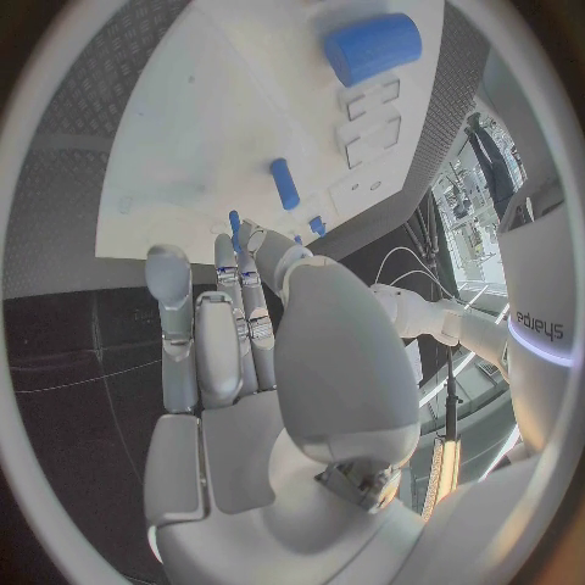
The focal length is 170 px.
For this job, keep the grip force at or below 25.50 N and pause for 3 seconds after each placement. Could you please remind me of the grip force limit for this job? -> The grip force limit is 25.50 N.
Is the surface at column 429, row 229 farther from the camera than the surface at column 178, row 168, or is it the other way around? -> The more distant is the surface at column 429, row 229.
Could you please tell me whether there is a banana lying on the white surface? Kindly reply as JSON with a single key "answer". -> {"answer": "no"}
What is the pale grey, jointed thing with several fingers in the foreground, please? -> A robotic hand
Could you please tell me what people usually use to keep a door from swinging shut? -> A doorstop
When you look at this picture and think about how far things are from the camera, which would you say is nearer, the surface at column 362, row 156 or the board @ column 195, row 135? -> Going with the board @ column 195, row 135.
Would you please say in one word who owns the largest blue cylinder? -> Unknown
